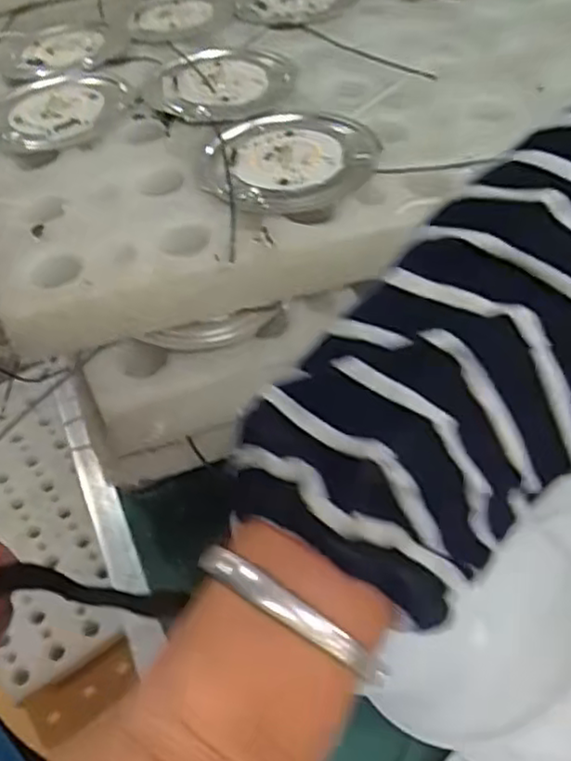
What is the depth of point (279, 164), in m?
0.39
